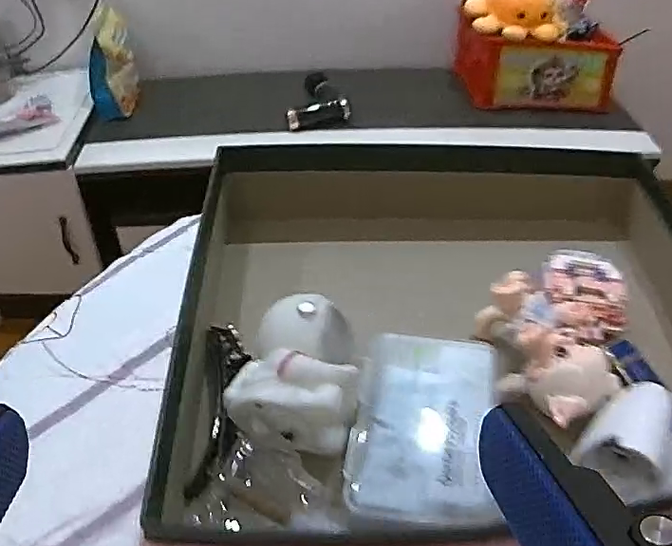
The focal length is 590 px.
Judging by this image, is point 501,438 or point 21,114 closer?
point 501,438

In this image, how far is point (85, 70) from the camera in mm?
1191

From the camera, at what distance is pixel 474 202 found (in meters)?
0.365

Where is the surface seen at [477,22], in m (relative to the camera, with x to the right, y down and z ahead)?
(0.294, -0.486, 1.060)

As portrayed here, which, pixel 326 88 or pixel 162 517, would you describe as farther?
pixel 326 88

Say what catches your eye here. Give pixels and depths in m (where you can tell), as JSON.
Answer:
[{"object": "low dark bench", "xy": [358, 113], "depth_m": 1.115}, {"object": "clear plastic case", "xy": [420, 441]}, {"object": "red toy box", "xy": [538, 65], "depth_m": 1.094}]

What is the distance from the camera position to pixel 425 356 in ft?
0.839

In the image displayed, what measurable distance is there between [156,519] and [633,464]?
179 millimetres

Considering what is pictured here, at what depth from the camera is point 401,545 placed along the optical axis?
0.591 ft

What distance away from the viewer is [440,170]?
0.353m

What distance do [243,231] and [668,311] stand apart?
0.268m

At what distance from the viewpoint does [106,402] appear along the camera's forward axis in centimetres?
27.1

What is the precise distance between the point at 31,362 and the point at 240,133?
832 mm

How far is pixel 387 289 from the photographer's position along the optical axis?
1.092 feet

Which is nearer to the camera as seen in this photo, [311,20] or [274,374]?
[274,374]

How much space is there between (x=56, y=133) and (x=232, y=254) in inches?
33.15

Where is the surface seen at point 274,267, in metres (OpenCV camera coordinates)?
(-0.036, -0.003, 0.343)

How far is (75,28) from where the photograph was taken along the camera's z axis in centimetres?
113.0
